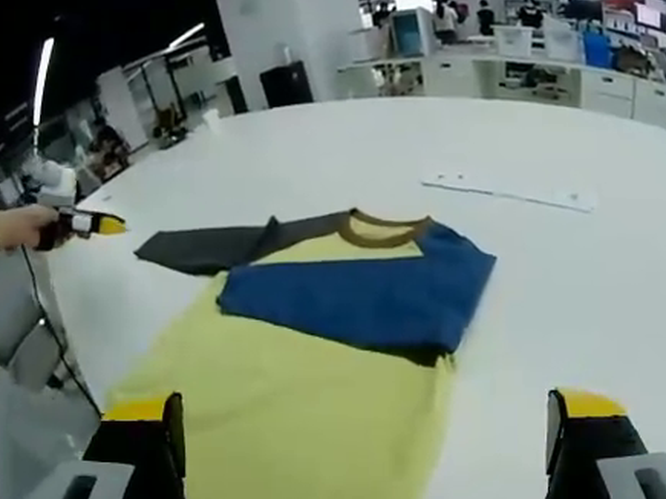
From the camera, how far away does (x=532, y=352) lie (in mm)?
243

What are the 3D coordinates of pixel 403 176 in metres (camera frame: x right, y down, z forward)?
(0.124, -0.131, 0.560)

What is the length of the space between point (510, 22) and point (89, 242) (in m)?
6.414

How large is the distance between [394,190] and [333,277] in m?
0.217

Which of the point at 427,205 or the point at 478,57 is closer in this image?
the point at 427,205

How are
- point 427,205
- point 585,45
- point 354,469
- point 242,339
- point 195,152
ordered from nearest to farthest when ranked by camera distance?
point 354,469 < point 242,339 < point 427,205 < point 195,152 < point 585,45

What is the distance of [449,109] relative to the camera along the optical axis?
83.4 cm

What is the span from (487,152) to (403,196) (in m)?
0.227

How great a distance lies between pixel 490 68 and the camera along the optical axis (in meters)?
2.376

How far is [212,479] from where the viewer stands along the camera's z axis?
0.728 feet

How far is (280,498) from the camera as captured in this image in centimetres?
20.1

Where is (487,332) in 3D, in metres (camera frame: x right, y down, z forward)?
(0.146, 0.080, 0.276)

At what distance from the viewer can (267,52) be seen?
2.691 m

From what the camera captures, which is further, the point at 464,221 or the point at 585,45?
the point at 585,45

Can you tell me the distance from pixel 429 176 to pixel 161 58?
20.657 feet

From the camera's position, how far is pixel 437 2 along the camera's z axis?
357.6cm

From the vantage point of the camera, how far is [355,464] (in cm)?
21.3

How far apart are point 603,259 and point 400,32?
2.432 m

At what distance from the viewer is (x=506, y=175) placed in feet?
1.596

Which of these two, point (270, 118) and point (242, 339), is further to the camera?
point (270, 118)

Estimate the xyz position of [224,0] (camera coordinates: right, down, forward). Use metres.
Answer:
(-1.202, -2.571, 2.503)

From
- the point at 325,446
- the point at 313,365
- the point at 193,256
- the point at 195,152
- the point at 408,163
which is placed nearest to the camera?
the point at 325,446

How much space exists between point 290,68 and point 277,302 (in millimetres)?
2655
